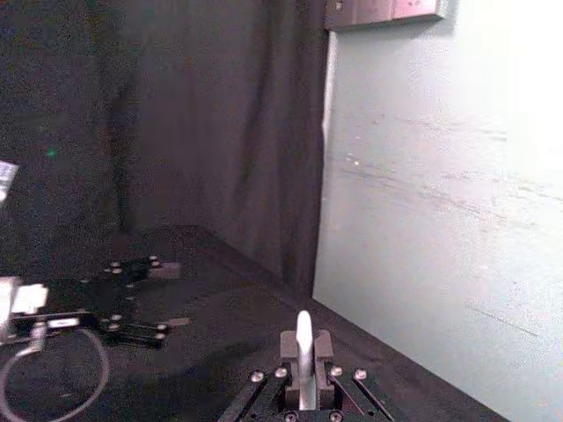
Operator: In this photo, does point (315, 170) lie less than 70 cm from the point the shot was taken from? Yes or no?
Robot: no
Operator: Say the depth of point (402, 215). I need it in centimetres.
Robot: 76.0 cm
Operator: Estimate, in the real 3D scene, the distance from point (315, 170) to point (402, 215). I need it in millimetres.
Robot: 238 mm
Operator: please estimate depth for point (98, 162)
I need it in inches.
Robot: 28.0 in
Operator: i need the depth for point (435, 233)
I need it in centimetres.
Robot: 71.2 cm
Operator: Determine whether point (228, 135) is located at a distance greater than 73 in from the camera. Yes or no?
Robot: no
